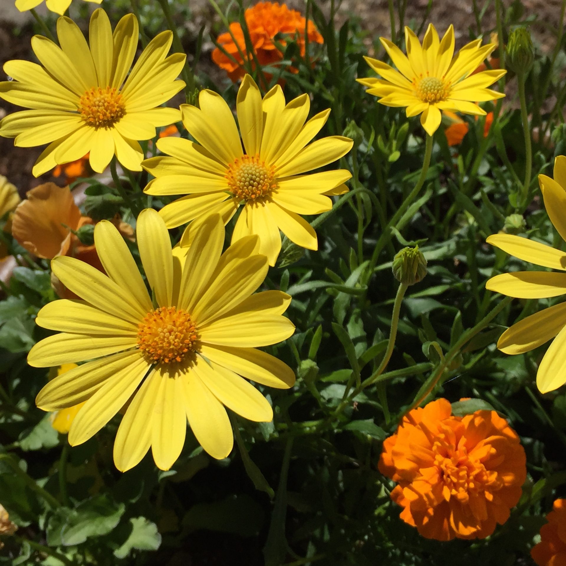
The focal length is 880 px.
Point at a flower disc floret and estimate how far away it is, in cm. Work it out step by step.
Position in the image: (167, 335)
Edges: (139, 349), (193, 323)
Size in pixels = √((193 − 139)² + (349 − 323)²) = 60 px
Physical size ≈ 1.5 cm
Distance from the camera = focal length × physical size / size in pixels = 880 × 1.5 / 60 = 22.0 cm
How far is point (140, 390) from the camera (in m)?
0.215
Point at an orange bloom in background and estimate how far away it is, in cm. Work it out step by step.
Position in the image: (454, 472)
Edges: (385, 440), (518, 500)
Size in pixels = √((518 − 385)² + (500 − 440)²) = 146 px
Physical size ≈ 3.9 cm
Distance from the camera = focal length × physical size / size in pixels = 880 × 3.9 / 146 = 23.5 cm
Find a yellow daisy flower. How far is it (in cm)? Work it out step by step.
Position in the image: (164, 340)
Edges: (37, 397), (284, 293)
Size in pixels = √((284 − 37)² + (397 − 293)²) = 268 px
Physical size ≈ 6.5 cm
Distance from the camera = focal length × physical size / size in pixels = 880 × 6.5 / 268 = 21.3 cm
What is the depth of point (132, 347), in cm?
22.2
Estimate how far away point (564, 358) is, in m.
0.213
